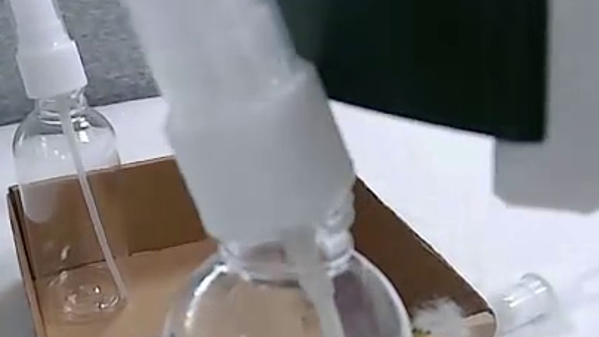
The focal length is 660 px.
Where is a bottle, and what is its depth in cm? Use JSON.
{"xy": [65, 139], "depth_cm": 25.6}
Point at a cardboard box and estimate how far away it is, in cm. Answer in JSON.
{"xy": [151, 220], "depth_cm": 33.6}
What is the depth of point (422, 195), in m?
0.40
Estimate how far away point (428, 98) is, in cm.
8.3
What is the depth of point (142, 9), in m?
0.09
